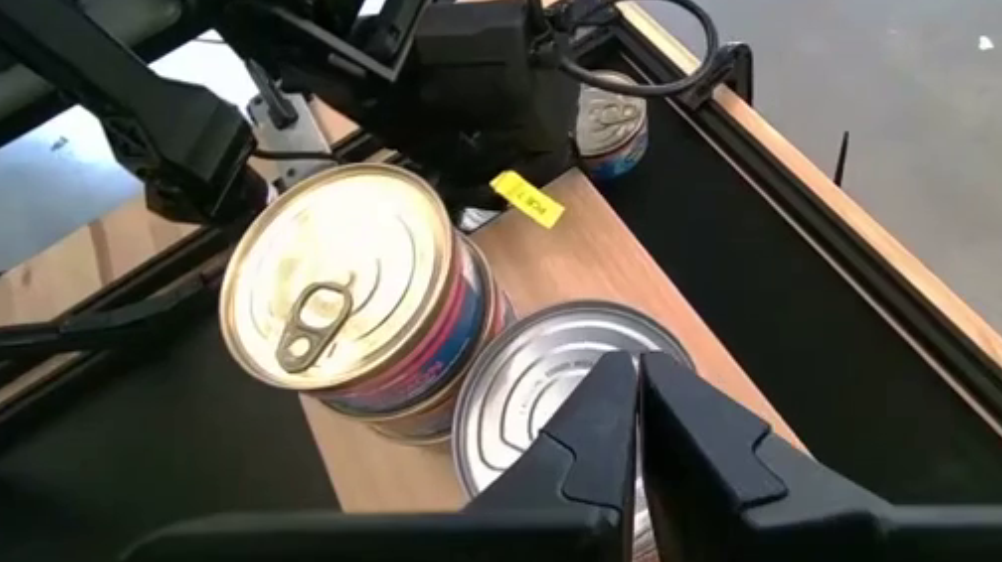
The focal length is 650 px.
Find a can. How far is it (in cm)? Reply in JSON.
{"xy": [531, 366], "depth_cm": 23.4}
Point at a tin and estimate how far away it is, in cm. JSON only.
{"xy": [354, 279], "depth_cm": 23.2}
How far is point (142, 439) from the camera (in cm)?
52.9
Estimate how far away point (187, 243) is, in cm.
59.6
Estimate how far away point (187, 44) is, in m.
0.76
